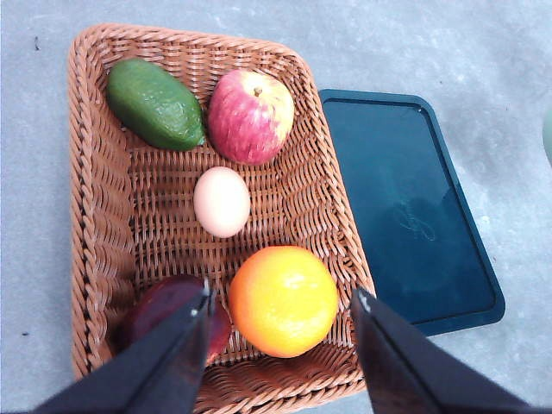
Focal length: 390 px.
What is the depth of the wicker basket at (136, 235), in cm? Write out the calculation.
Physical size ≈ 19.7 cm
Opposite edges: (73, 220), (351, 216)
Size in the image = √((351 - 73)² + (220 - 216)²) = 278 px
Distance from the camera = focal length · physical size / size in the image = 390 · 19.7 / 278 = 27.6 cm
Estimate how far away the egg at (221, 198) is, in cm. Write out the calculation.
Physical size ≈ 5.6 cm
Opposite edges: (221, 166), (221, 237)
Size in the image = 237 - 166 = 71 px
Distance from the camera = focal length · physical size / size in the image = 390 · 5.6 / 71 = 30.8 cm
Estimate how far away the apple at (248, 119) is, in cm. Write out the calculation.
Physical size ≈ 7.5 cm
Opposite edges: (240, 162), (259, 73)
Size in the image = √((259 - 240)² + (162 - 73)²) = 91 px
Distance from the camera = focal length · physical size / size in the image = 390 · 7.5 / 91 = 32.1 cm
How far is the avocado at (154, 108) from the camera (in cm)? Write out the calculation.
Physical size ≈ 5.4 cm
Opposite edges: (136, 133), (177, 79)
Size in the image = √((177 - 136)² + (133 - 79)²) = 68 px
Distance from the camera = focal length · physical size / size in the image = 390 · 5.4 / 68 = 31.0 cm
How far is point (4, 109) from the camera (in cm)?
31.9
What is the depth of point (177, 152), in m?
0.34
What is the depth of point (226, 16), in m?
0.44
